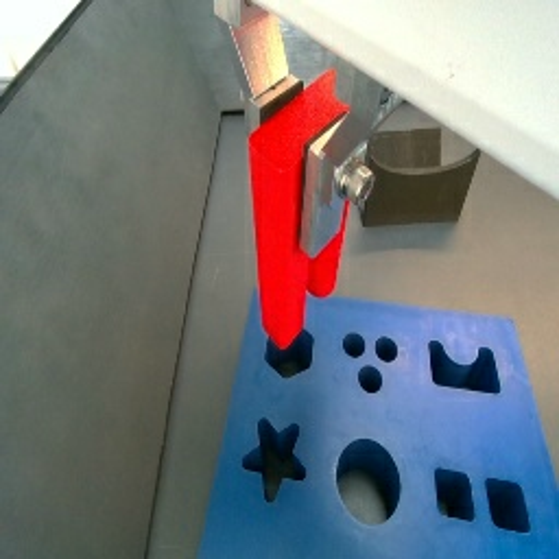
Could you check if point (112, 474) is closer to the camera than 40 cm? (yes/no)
Yes.
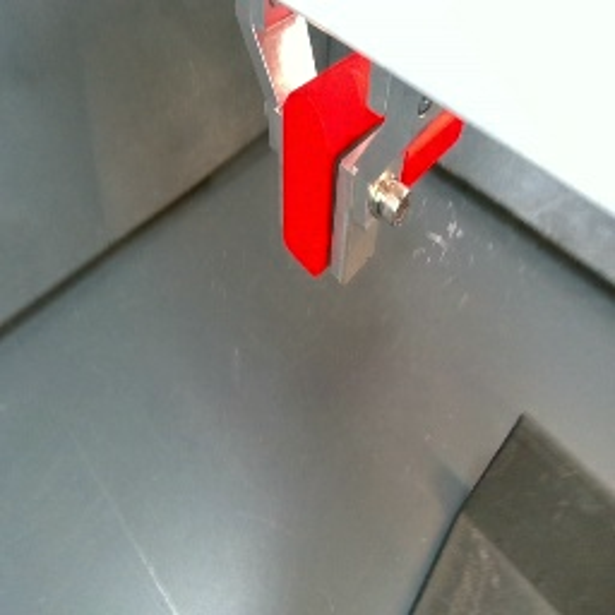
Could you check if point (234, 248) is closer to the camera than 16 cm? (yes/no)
No.
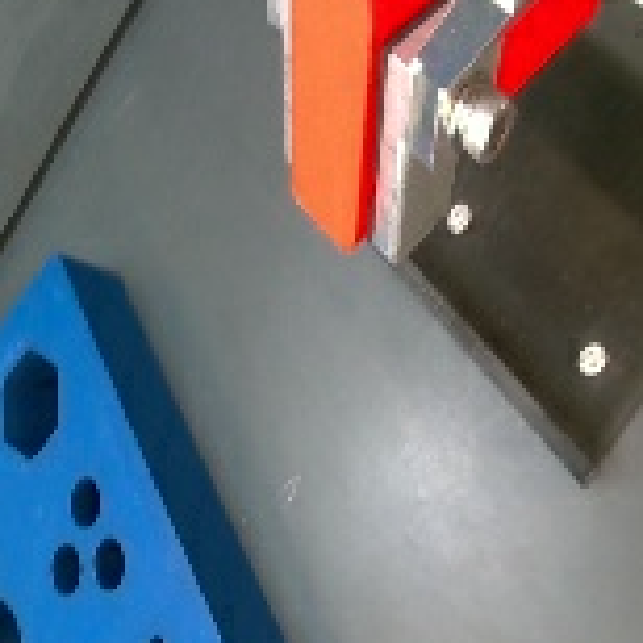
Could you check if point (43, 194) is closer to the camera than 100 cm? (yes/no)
Yes.
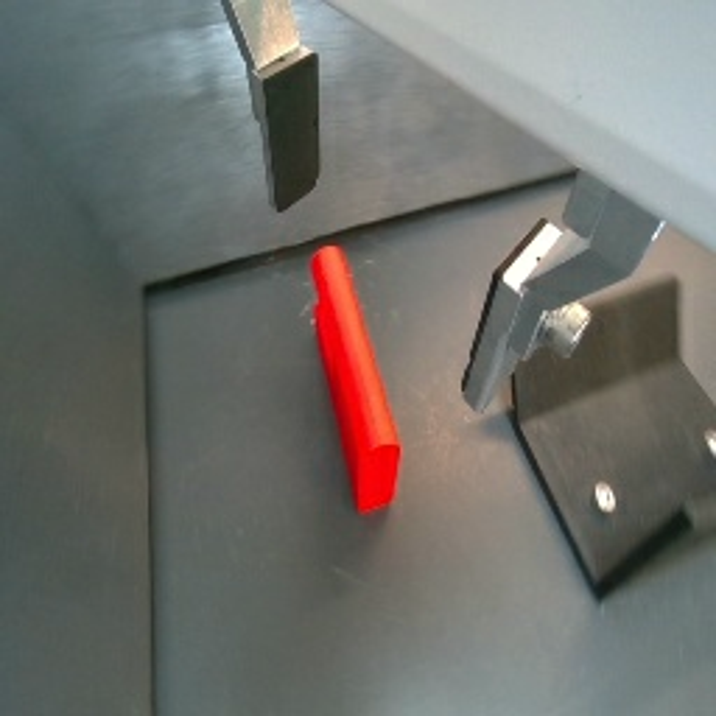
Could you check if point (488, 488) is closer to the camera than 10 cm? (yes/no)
No.
